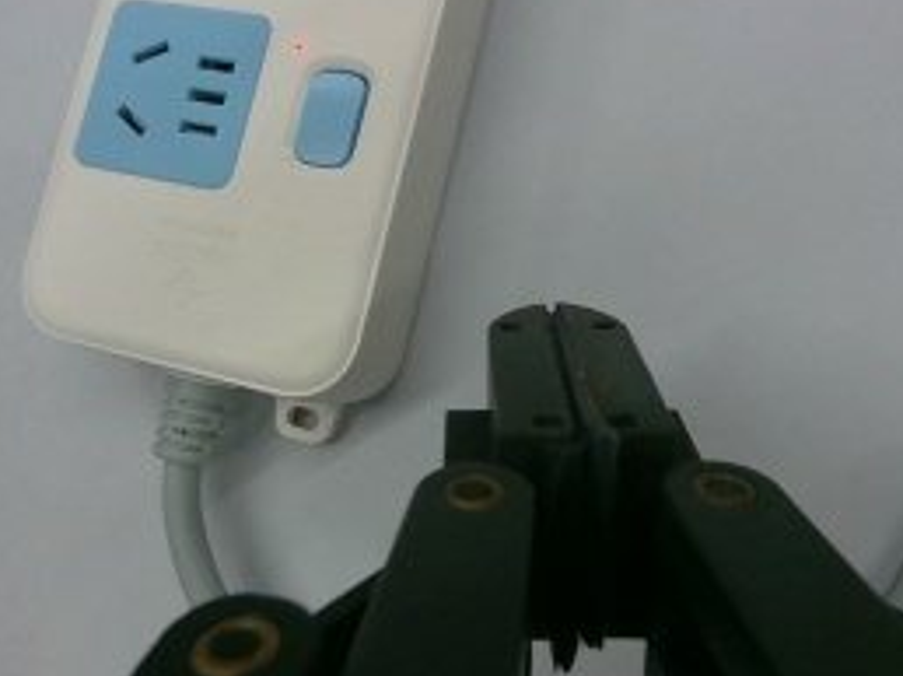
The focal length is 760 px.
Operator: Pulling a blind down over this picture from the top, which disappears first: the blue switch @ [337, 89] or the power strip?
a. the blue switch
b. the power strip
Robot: a
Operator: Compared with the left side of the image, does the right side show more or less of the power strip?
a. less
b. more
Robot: a
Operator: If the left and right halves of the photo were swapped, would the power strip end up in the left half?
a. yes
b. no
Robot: b
